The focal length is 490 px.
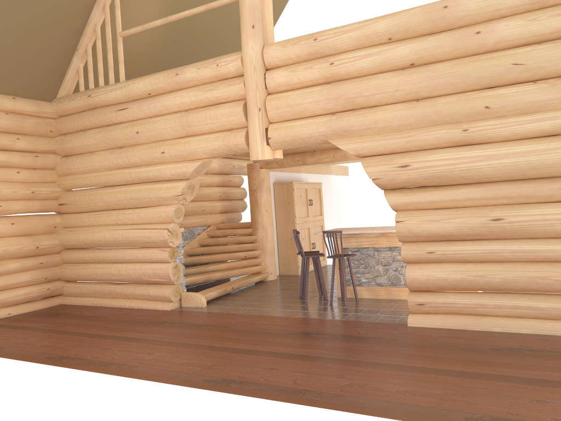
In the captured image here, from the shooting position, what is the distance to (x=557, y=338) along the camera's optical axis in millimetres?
5863

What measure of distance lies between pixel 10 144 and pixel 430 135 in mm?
8006

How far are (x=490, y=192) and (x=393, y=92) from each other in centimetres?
192

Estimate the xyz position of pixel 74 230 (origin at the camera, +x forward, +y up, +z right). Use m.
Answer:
(10.37, -0.43, -4.39)

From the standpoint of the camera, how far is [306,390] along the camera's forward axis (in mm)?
4760

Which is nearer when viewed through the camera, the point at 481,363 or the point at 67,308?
the point at 481,363

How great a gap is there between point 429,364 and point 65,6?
9.16m

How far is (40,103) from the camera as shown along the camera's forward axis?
1031 centimetres

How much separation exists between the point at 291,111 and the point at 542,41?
3578mm

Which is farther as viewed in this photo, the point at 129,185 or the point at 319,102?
the point at 129,185

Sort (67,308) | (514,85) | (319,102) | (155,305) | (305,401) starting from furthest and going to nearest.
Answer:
(67,308), (155,305), (319,102), (514,85), (305,401)

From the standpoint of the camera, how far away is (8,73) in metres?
9.49

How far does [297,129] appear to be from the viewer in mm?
7691

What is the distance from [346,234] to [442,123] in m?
3.08

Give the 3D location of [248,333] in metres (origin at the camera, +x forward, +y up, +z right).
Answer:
(7.05, -1.79, -0.46)

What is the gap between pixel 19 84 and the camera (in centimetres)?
980

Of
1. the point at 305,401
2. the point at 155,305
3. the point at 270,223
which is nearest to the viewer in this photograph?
the point at 305,401

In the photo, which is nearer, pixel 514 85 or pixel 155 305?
pixel 514 85

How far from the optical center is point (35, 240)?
33.0 ft

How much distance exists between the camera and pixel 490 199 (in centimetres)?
647

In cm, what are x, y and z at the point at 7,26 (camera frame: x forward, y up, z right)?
(893, 339, -501)

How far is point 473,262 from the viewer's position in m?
6.60

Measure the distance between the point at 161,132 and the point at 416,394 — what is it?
658cm
